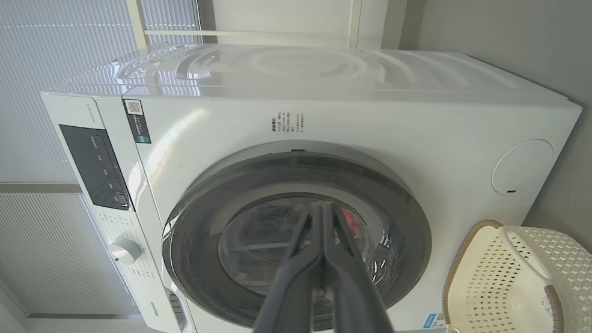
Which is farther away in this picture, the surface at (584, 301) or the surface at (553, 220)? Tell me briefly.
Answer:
The more distant is the surface at (553, 220).
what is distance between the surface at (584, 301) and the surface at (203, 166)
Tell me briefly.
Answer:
Approximately 19.9 inches.
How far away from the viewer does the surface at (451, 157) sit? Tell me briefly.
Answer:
Looks like 16.9 inches.
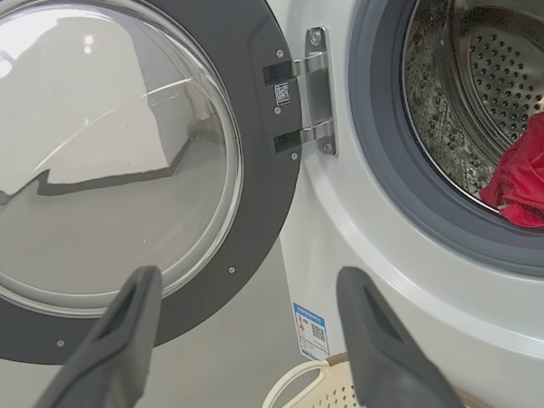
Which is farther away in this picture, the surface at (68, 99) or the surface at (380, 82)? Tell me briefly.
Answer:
The more distant is the surface at (380, 82).
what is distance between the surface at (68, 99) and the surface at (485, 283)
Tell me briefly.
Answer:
Approximately 16.2 inches.
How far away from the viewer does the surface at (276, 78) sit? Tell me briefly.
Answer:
Looks like 17.2 inches.
